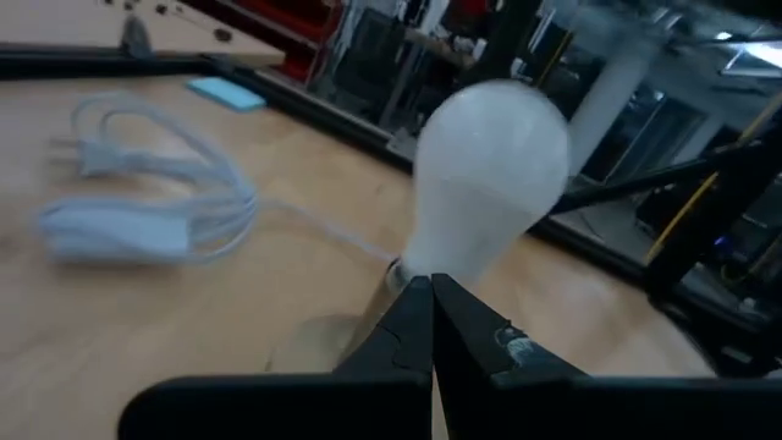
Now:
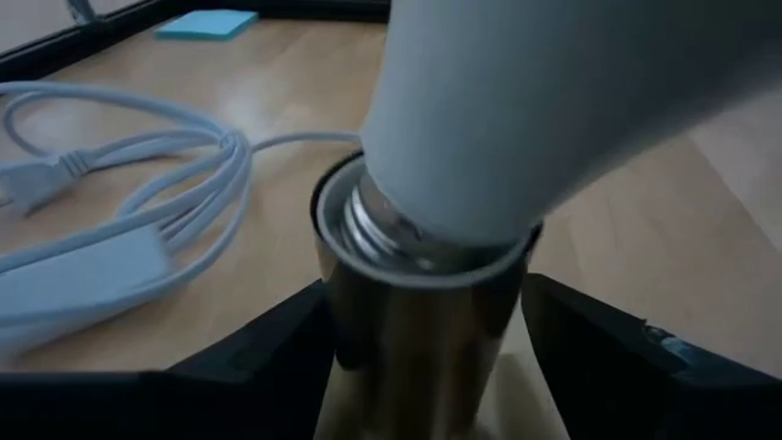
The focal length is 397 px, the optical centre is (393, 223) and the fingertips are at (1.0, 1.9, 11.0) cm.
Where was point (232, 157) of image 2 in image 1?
[249, 202]
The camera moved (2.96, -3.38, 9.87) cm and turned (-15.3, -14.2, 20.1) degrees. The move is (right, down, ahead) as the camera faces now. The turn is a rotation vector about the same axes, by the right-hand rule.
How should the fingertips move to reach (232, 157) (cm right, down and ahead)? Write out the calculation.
Match in image 1: (249, 202)
Lens distortion: small
Corrected for the turn = (249, 202) rotated by (15.3, 14.2, -20.1) degrees = (332, 132)
Disparity in x = 332 - 232 = 100 px
Pixels from centre = 332 - 393 = -61 px
Depth = (focal length * move right - pixels from centre * move ahead) / disparity = (397 * 2.96 - (-61) * 9.87) / 100 = (1175.12 - (-602.07)) / 100 = 1777.19 / 100 = 17.8 cm
Right of the camera = (x - centre x) * depth / focal length = (232 - 393) * 17.8 / 397 = -7.2 cm
Down from the camera = (y - centre y) * depth / focal length = (157 - 223) * 17.8 / 397 = -3.0 cm
Offset = (right, down, depth) - fingertips = (-7.2, -3.0, 17.8) - (1.0, 1.9, 11.0) = (-8.2, -4.9, 6.8) cm
If I closed now, would that point be between the fingertips? no
